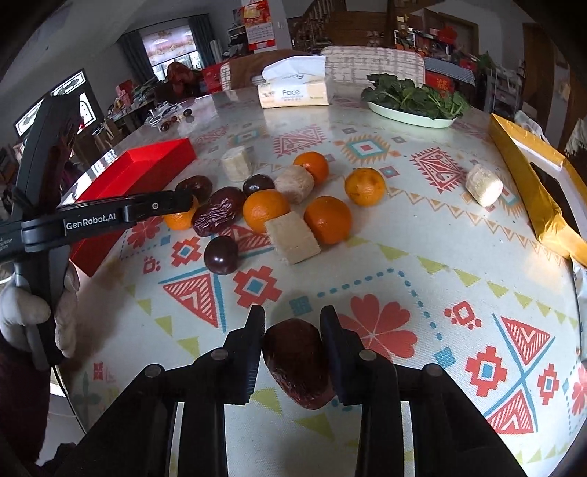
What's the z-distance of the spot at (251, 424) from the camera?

0.097 meters.

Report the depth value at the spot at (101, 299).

0.169 meters.

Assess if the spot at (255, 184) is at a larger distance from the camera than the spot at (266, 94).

No.

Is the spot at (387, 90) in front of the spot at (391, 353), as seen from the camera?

No.

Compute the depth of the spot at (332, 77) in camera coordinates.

0.678 meters.

